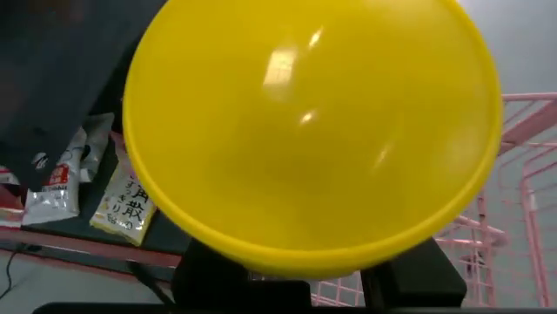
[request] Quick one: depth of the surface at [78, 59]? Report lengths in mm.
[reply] 175 mm.
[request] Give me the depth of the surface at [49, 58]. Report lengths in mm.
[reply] 162 mm.
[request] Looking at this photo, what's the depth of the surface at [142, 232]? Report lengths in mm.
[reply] 550 mm.
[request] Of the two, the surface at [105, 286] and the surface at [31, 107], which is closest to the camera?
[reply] The surface at [31, 107].
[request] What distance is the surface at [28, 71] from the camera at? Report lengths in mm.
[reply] 156 mm.
